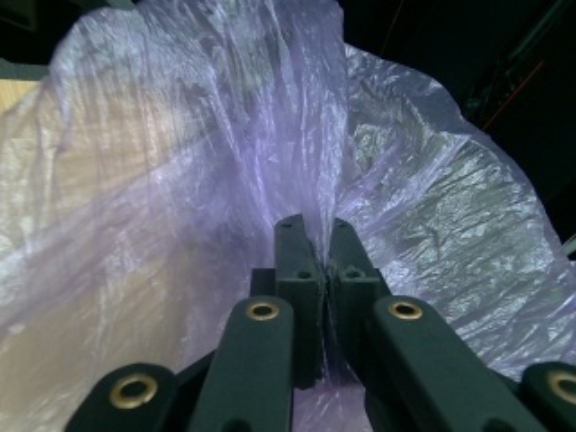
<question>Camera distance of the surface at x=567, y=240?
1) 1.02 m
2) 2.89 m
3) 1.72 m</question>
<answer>3) 1.72 m</answer>
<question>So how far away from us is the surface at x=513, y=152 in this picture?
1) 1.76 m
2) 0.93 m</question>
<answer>1) 1.76 m</answer>
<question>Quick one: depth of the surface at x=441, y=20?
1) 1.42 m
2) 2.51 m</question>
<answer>1) 1.42 m</answer>
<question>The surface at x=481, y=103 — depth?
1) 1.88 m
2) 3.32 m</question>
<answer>1) 1.88 m</answer>
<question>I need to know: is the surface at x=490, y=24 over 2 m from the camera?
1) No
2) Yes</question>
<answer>1) No</answer>
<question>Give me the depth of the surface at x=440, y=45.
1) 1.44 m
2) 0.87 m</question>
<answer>1) 1.44 m</answer>
